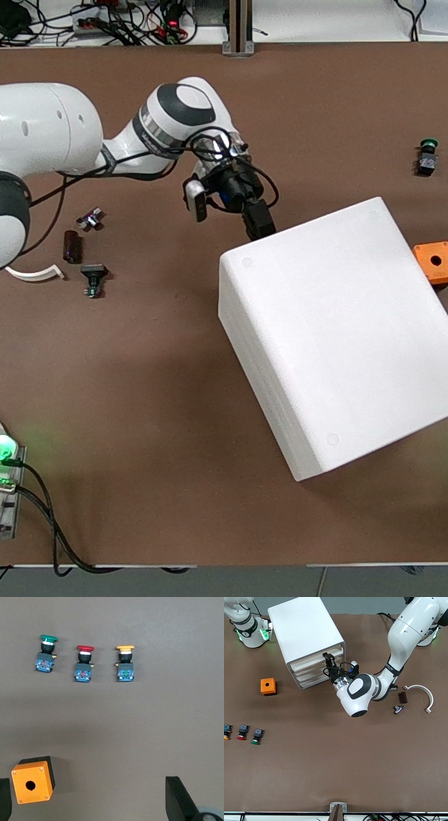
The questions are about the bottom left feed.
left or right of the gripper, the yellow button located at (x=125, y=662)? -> Right for the yellow button located at (x=125, y=662).
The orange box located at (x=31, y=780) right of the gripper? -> no
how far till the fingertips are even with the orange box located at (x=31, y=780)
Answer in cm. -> The orange box located at (x=31, y=780): 38.0 centimeters.
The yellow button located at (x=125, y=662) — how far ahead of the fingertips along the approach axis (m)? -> 0.416 meters.
